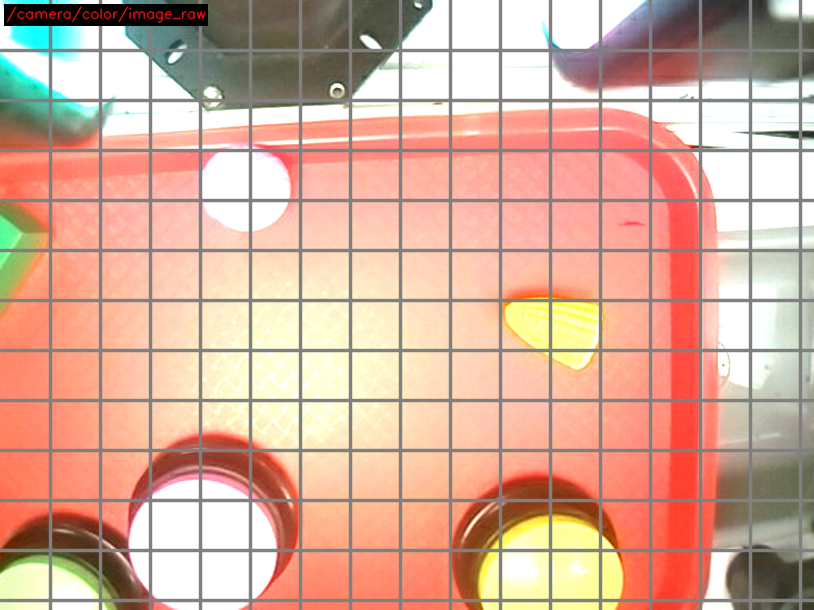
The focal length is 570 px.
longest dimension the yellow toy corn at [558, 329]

About 4.3 centimeters.

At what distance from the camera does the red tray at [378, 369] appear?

Estimated at 28.8 centimeters.

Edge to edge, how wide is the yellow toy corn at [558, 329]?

I'd say 2.7 centimeters.

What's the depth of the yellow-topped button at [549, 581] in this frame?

Roughly 25.8 centimeters.

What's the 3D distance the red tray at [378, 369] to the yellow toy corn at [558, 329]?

approx 8.9 centimeters

